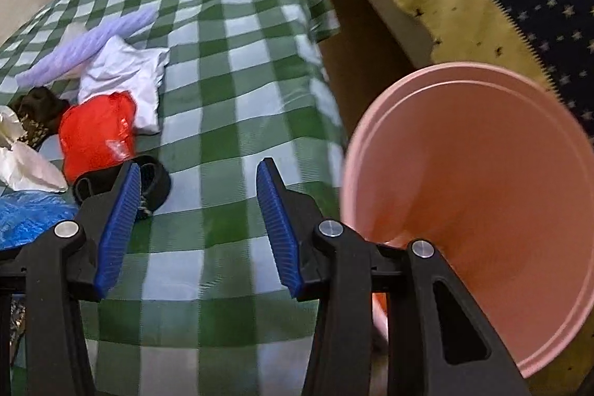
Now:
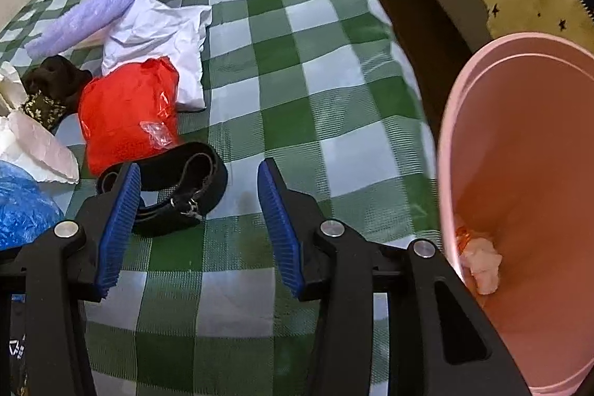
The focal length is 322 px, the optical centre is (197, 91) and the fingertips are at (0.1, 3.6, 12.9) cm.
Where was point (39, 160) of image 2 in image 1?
[39, 178]
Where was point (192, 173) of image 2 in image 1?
[142, 177]
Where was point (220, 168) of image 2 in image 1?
[164, 177]
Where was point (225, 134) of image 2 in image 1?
[172, 151]
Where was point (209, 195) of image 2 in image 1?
[155, 196]
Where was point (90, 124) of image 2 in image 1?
[68, 142]
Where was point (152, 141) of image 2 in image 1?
[114, 155]
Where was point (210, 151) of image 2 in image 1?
[157, 163]
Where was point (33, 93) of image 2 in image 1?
[21, 117]
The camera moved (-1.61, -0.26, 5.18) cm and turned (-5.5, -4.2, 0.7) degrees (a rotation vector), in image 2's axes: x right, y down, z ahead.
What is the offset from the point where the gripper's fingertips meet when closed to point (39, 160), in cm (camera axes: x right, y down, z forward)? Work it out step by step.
Match in image 1: (39, 178)
Lens distortion: too large to triangulate
Depth: about 16.2 cm
Right of the camera: about -8.8 cm
Down from the camera: about 3.9 cm
From the fingertips = (right, down, depth) - fingertips = (-8.8, 3.9, 16.2) - (0.1, 3.6, 12.9) = (-8.9, 0.3, 3.3) cm
Between the fingers? no
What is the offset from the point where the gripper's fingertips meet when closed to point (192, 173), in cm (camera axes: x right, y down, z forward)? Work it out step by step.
Match in image 1: (142, 177)
Lens distortion: too large to triangulate
Depth: about 13.8 cm
Right of the camera = (x - centre x) * depth / focal length = (192 - 197) * 13.8 / 322 = -0.2 cm
Down from the camera = (y - centre y) * depth / focal length = (173 - 91) * 13.8 / 322 = 3.5 cm
From the fingertips = (right, down, depth) - fingertips = (-0.2, 3.5, 13.8) - (0.1, 3.6, 12.9) = (-0.3, -0.1, 0.9) cm
Between the fingers? maybe
